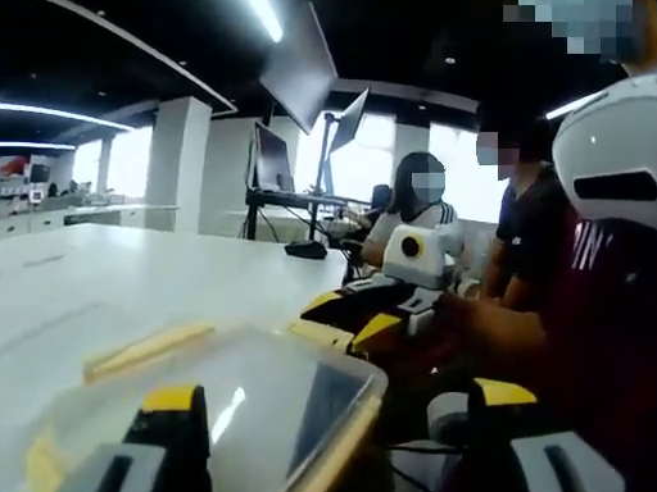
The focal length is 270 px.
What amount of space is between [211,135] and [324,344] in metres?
5.573

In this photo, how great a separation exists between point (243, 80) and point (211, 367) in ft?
14.295

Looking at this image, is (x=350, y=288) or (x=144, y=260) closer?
(x=350, y=288)

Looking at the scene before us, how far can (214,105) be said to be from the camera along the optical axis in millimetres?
4138

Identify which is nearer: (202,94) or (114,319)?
(114,319)

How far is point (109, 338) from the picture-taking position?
16.4 cm

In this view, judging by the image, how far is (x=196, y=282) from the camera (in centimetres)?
34.4

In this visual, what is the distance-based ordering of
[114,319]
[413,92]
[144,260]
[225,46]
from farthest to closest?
[413,92]
[225,46]
[144,260]
[114,319]

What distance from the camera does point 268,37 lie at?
94.69 inches

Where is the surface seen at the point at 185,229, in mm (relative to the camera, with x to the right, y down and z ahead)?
(-2314, -286, 3949)

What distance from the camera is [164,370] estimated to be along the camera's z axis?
148mm

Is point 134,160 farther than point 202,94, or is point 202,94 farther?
point 134,160

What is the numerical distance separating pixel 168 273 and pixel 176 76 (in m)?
4.126

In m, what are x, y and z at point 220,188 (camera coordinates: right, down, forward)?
(-2.073, -1.112, 4.826)

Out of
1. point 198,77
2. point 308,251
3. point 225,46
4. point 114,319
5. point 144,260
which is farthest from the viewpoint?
point 198,77

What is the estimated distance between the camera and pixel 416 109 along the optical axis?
396.7 cm

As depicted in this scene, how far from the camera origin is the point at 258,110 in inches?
181.52

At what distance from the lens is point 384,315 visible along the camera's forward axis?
0.219 metres

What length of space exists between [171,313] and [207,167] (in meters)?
5.313

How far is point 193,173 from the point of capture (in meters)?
3.945

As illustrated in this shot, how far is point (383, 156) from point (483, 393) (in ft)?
15.817

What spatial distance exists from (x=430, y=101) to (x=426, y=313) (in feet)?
14.158

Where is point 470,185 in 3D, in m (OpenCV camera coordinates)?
(2.535, -1.129, 4.313)
